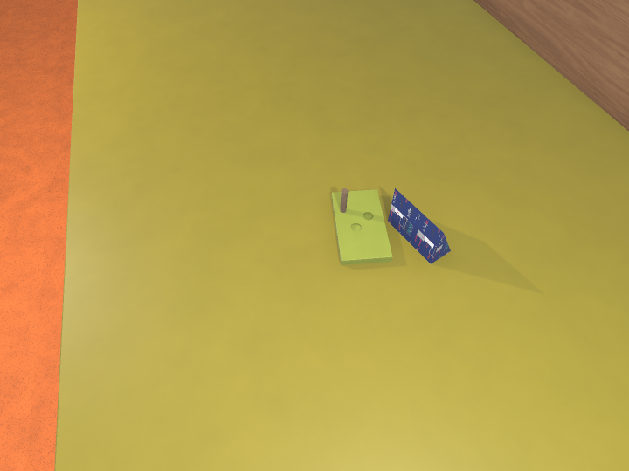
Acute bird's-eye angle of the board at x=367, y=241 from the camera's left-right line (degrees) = 85
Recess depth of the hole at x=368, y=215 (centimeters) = 0.6
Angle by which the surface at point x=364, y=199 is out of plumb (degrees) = 90
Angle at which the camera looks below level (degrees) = 54
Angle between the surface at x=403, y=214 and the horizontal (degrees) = 90
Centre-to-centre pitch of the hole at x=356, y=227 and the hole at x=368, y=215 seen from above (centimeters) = 2.7
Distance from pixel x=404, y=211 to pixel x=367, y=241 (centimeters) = 6.2
